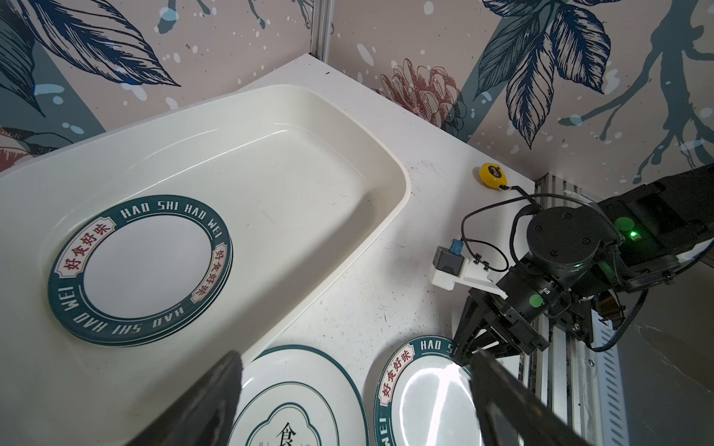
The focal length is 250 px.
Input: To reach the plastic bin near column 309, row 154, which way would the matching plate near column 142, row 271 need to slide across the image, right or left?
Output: right
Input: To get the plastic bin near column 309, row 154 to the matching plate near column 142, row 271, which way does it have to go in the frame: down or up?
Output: down
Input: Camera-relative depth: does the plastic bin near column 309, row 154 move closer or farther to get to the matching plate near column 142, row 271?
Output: closer
